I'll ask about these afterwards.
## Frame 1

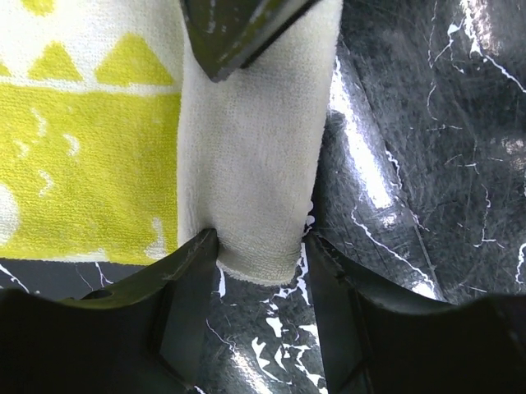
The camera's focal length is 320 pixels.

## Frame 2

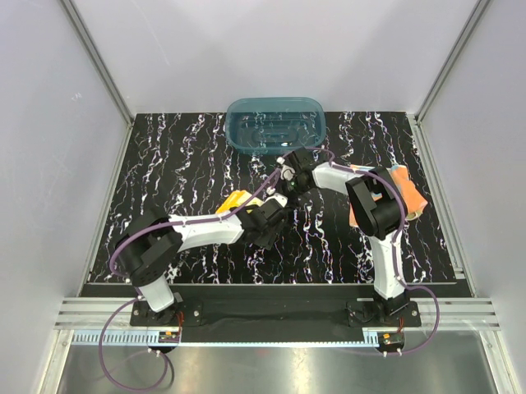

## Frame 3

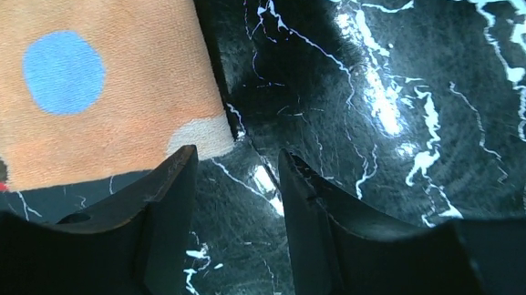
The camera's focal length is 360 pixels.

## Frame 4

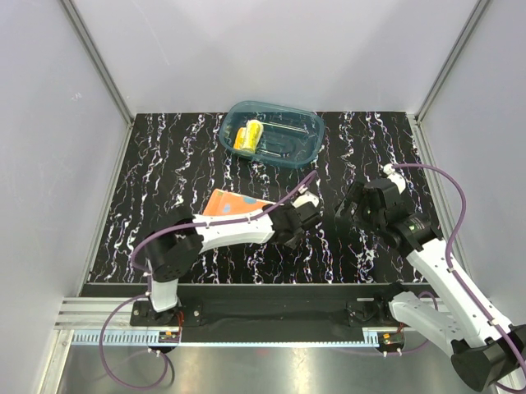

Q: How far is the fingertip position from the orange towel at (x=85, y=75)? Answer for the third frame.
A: 8.9 cm
